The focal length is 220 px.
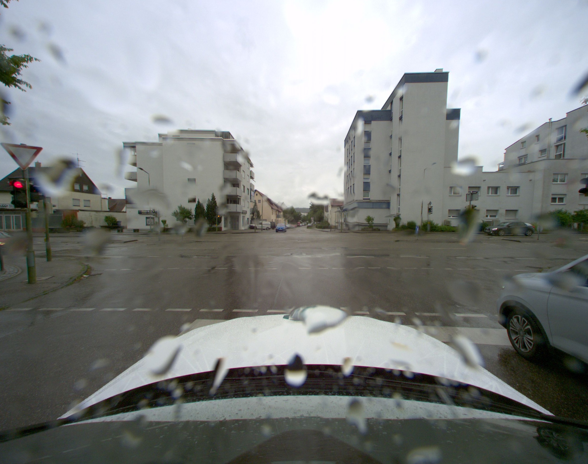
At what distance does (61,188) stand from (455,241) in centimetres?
5431

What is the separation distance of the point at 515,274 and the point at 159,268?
11087 millimetres

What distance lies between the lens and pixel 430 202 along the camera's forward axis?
28.3 metres

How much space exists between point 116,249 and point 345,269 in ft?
58.1

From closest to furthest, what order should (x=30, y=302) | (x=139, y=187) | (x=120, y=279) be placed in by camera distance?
(x=30, y=302), (x=120, y=279), (x=139, y=187)

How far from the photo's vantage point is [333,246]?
16307 millimetres

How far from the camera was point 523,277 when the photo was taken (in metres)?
2.71

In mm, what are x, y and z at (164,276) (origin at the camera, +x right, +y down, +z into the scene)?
(-4700, 1587, 7758)

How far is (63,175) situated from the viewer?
23.7 ft

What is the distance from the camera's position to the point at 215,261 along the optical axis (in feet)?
36.2

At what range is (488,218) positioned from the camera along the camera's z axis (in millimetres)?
31424

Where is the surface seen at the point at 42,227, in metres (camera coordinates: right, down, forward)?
(-38.20, -0.51, 32.90)

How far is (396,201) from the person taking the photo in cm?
3332

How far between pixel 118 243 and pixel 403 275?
76.8ft

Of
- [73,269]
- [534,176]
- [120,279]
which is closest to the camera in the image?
[120,279]

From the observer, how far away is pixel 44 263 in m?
10.7

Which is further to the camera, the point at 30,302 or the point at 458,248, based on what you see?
the point at 458,248

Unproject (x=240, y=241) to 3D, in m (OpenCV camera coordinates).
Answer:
(-5.45, 1.01, 20.69)

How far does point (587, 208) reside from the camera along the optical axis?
27989 mm

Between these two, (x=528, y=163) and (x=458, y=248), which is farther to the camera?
(x=528, y=163)

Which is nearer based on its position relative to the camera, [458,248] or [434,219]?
[458,248]

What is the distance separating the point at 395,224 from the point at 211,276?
31.9 m

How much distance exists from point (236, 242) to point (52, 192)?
3687cm
